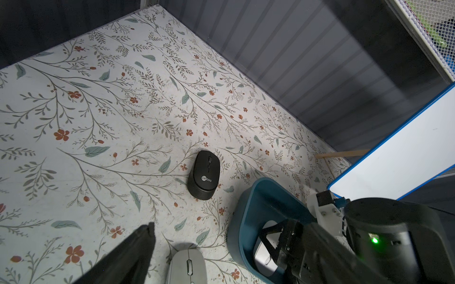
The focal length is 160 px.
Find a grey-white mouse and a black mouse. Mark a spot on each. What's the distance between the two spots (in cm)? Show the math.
Grey-white mouse: pixel (187, 267), depth: about 23.3 cm
Black mouse: pixel (204, 174), depth: about 31.1 cm
Gap across the image: about 11.5 cm
Depth gap = 31.1 - 23.3 = 7.8 cm
Straight-line distance = sqrt(gap across the image^2 + depth gap^2) = sqrt(11.5^2 + 7.8^2) = 13.9 cm
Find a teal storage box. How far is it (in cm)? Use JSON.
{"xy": [266, 203], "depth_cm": 38.9}
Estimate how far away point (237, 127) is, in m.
0.455
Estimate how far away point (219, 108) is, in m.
0.448
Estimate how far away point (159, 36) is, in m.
0.449
